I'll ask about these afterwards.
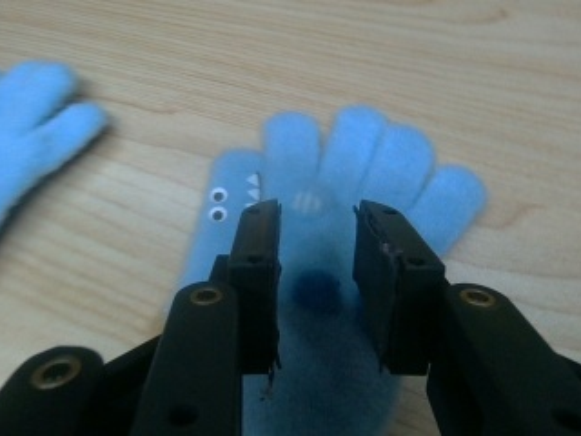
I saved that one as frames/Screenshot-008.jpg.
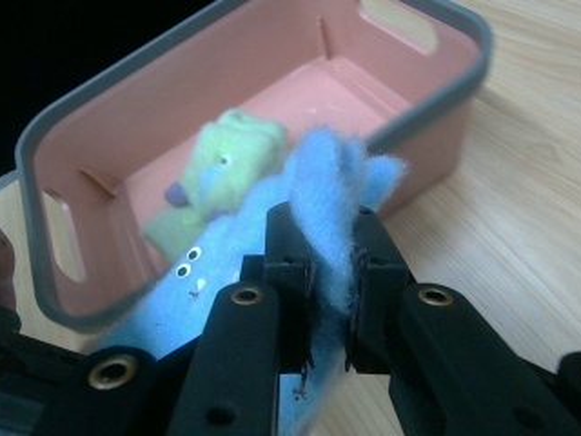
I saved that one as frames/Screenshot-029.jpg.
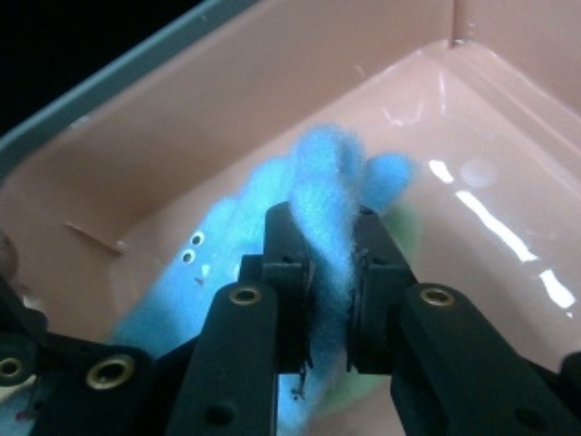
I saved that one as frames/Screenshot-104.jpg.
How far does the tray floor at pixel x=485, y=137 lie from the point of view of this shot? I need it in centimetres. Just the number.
19.3
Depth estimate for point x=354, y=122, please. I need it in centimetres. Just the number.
22.0
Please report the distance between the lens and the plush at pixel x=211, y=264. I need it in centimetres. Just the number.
13.1
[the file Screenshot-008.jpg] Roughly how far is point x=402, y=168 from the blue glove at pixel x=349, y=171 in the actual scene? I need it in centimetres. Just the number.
1.7
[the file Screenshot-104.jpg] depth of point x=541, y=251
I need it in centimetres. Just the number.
16.5
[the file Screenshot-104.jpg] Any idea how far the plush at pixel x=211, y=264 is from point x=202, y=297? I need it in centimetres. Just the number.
1.1
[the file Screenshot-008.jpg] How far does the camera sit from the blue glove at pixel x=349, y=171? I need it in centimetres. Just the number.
12.7
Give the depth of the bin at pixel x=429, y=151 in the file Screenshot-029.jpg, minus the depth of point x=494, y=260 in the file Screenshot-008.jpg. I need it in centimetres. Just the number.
10.0
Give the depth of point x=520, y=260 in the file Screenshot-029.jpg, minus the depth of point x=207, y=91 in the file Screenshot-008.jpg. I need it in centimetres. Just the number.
6.6
